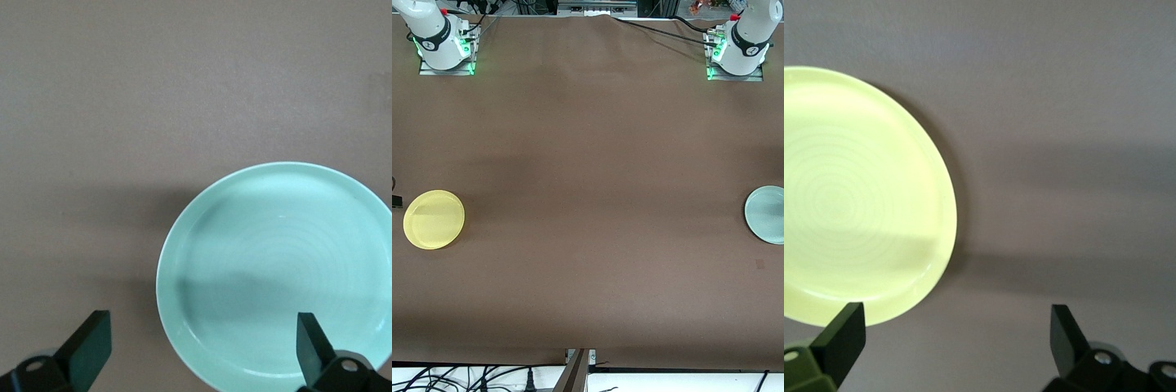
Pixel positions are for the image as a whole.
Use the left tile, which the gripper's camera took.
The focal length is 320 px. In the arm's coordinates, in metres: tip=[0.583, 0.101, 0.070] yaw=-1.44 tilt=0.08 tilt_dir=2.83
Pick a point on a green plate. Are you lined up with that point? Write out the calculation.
Green plate: pixel (283, 274)
Going straight down, the gripper lands at: (214, 266)
Error right in the picture: about 0.051 m
Error up in the picture: about -0.008 m
Picture right, in the arm's axes = (cos(yaw), sin(yaw)) = (cos(-1.44), sin(-1.44)) = (0.130, -0.991)
Picture up, in the arm's axes = (-sin(yaw), cos(yaw)) = (0.991, 0.130)
Move = error right * picture right + error up * picture up = 0.051 * (0.130, -0.991) + (-0.008) * (0.991, 0.130) = (-0.001, -0.052) m
Target = tip + move = (0.583, 0.101) + (-0.001, -0.052) = (0.582, 0.049) m
Distance to move = sqrt((-0.001)^2 + (-0.052)^2) = 0.052 m
Lined up (within 0.02 m)? 0.052 >= 0.02, so no
